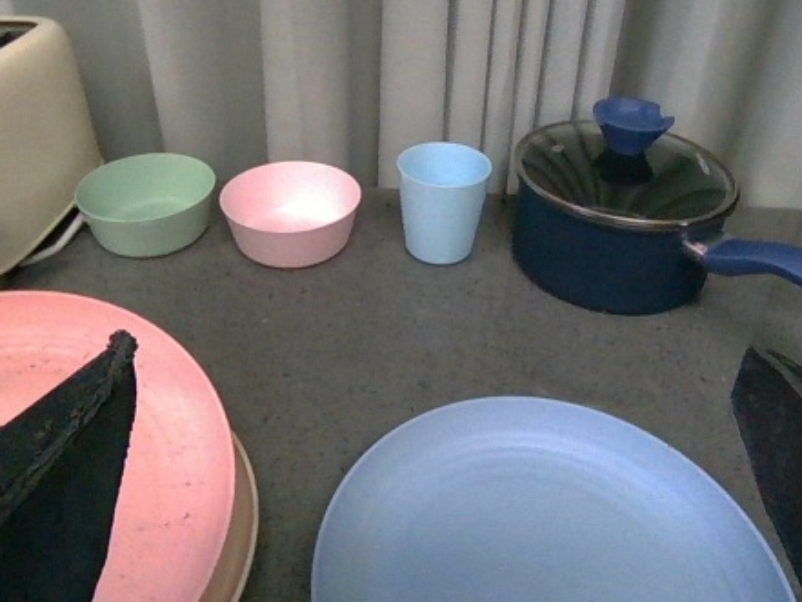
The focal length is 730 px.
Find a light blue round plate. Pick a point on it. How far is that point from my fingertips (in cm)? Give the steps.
Where the fingertips would meet: pixel (426, 367), depth ≈ 10.0 cm
Light blue round plate: pixel (551, 535), depth ≈ 37.8 cm
Forward = object depth - fingertip depth = 37.8 - 10.0 = 27.8 cm
Right of the fingertips ≈ 8.8 cm
Down from the fingertips ≈ 15.1 cm
Distance = √(forward² + right² + down²) = √(27.8² + 8.8² + 15.1²) = 32.8 cm
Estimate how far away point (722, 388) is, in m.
0.483
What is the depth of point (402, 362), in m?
0.498
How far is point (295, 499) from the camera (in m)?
0.402
